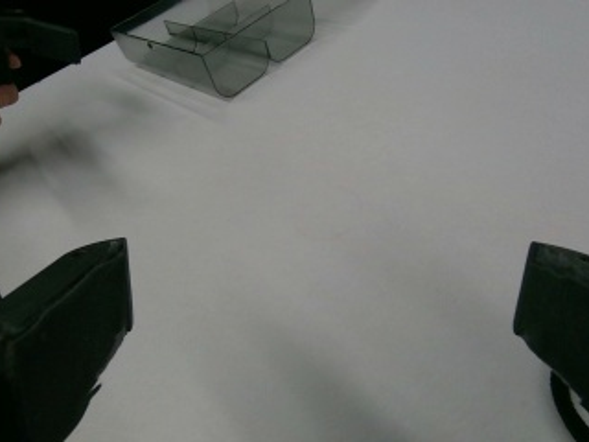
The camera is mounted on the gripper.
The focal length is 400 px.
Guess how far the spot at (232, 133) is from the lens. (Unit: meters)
0.306 meters.
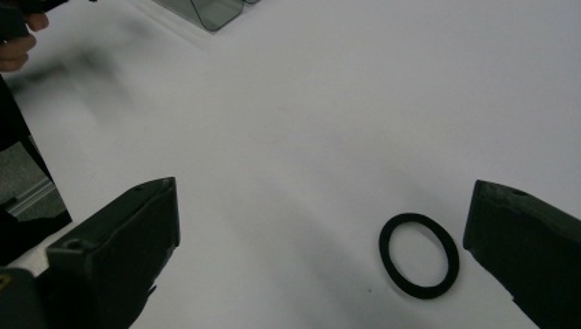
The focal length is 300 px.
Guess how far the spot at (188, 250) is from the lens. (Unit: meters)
0.207 meters.
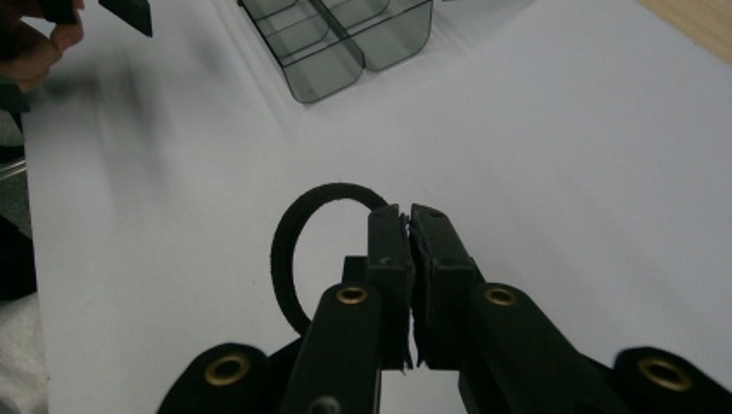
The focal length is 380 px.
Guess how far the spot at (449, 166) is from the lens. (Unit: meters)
0.259 meters.
